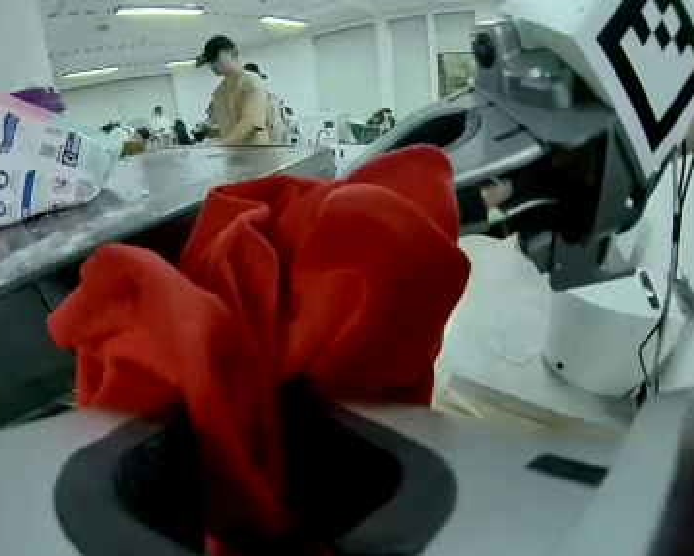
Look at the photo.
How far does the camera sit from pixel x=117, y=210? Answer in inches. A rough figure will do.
Estimated at 8 in.
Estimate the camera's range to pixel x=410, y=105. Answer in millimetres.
The camera is 4904 mm from pixel x=410, y=105.
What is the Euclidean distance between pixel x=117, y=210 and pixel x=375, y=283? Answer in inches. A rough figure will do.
roughly 9 in
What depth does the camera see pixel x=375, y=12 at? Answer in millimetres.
Close to 4001 mm.
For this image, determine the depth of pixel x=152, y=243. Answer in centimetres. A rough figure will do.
17 cm.
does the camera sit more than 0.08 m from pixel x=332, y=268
Yes
